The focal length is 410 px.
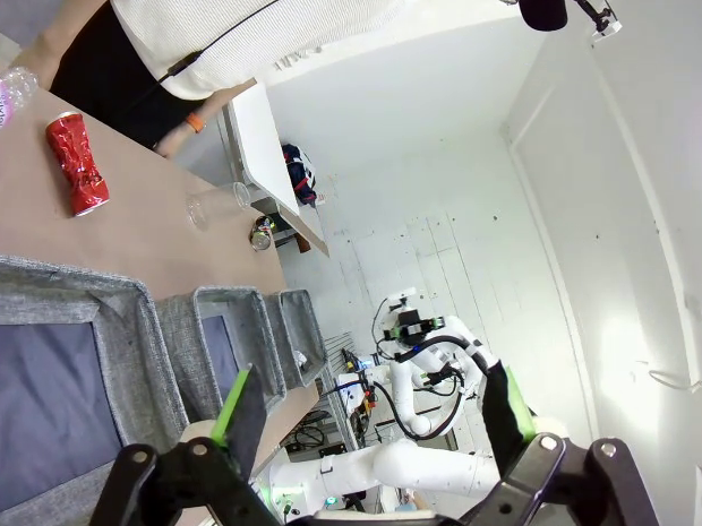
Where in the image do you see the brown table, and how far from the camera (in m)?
(138, 239), 0.557 m

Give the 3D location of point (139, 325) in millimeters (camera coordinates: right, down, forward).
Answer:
(-244, 71, 429)

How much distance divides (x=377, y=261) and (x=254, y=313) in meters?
2.949

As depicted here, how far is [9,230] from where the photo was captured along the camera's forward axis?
311 millimetres

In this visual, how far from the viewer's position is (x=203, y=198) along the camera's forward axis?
76.9 centimetres

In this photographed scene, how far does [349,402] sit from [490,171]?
8.518 ft

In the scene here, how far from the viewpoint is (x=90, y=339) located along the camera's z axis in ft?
1.275

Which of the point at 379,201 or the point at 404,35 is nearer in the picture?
the point at 404,35

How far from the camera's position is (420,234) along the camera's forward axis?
12.006ft

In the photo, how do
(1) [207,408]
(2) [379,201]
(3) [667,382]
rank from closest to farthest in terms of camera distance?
(1) [207,408] → (3) [667,382] → (2) [379,201]

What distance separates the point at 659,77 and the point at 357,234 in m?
2.793

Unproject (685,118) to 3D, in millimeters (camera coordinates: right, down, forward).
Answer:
(1496, -656, 1310)

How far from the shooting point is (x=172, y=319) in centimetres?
49.6

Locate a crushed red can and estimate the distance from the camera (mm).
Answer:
(76,162), 397 mm

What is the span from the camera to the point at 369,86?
2456 millimetres

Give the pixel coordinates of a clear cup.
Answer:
(199, 205)

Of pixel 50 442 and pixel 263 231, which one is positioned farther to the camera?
pixel 263 231

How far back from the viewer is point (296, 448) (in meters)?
2.223

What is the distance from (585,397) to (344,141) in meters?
3.170

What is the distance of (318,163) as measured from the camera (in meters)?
3.430
